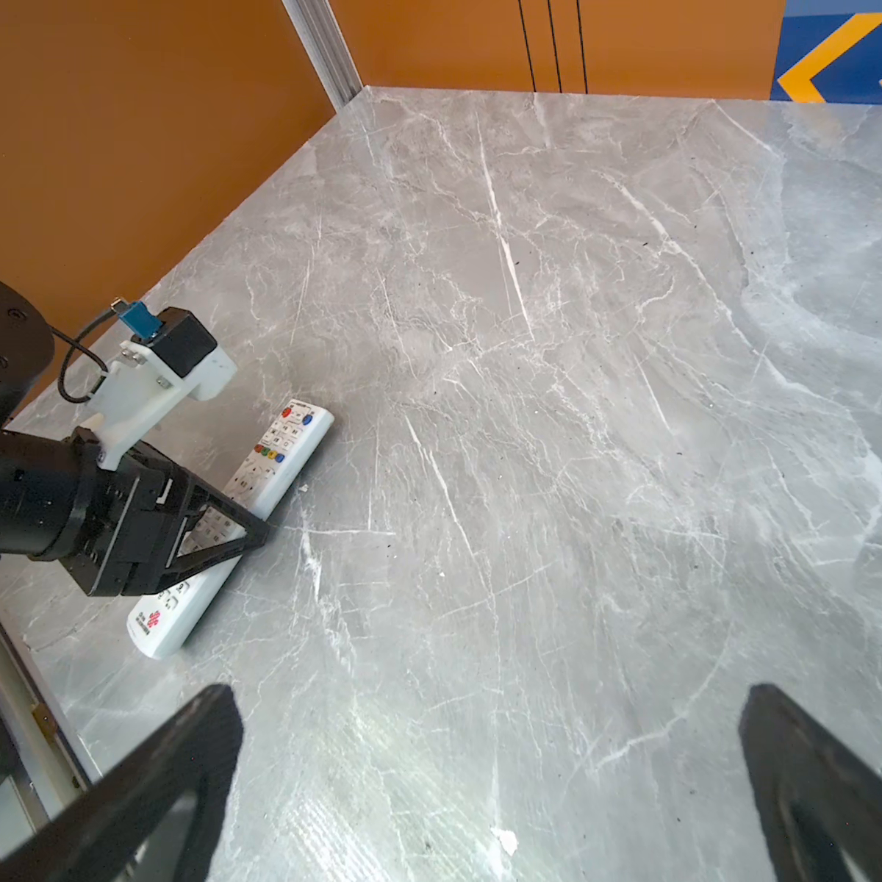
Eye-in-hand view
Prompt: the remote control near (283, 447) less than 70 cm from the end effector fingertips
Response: yes

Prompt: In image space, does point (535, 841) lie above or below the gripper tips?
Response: below

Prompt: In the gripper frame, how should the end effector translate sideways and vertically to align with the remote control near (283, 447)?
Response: left by 15.7 cm and down by 9.4 cm

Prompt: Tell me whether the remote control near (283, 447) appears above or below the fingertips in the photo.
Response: above

